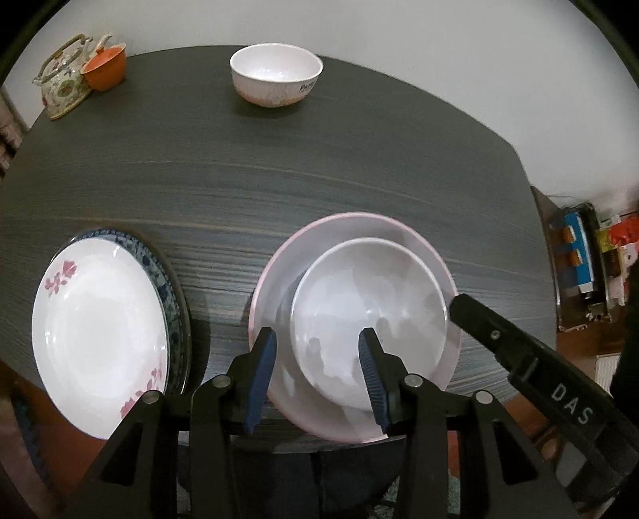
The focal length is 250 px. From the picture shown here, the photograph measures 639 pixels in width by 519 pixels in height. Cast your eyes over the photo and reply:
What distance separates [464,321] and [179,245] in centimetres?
23.1

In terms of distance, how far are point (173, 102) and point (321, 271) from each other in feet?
1.004

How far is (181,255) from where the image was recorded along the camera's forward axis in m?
0.196

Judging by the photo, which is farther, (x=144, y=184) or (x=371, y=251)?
(x=144, y=184)

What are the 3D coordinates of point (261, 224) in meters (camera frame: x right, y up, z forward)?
(-0.050, 0.040, 0.221)

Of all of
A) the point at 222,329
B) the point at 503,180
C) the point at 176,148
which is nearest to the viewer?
the point at 222,329

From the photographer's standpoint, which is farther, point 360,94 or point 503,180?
point 503,180

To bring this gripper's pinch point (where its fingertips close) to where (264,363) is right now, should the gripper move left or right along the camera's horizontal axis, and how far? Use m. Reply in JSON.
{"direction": "left", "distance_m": 0.021}

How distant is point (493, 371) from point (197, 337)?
353mm

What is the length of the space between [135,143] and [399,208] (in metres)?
0.326

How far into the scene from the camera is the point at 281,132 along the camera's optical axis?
0.829ft

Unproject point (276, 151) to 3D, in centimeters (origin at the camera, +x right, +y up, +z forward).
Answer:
(-4.3, 12.7, 24.5)

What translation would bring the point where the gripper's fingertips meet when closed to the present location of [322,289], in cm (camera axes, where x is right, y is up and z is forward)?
(0.4, 2.2, 2.2)

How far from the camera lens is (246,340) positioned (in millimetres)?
194

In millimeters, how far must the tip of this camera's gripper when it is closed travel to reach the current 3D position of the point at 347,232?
63

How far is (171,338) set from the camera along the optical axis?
151 mm

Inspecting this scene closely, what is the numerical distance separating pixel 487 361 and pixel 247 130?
41.1 cm

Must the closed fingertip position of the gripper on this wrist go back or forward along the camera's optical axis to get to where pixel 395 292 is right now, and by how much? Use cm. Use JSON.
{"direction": "forward", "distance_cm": 2.7}

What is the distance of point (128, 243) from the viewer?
15.8 cm

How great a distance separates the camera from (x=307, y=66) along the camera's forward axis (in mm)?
237

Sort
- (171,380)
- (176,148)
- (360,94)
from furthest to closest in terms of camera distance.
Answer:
(360,94) → (176,148) → (171,380)

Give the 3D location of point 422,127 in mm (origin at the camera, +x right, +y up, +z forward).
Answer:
(171, 226, 323)

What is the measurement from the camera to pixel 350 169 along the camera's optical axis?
0.857 feet

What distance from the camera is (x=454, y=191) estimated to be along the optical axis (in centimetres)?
30.1

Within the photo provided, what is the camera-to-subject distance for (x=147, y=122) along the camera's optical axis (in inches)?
8.52

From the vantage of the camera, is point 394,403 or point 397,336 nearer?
point 394,403

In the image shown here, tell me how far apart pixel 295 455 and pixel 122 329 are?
0.190 m
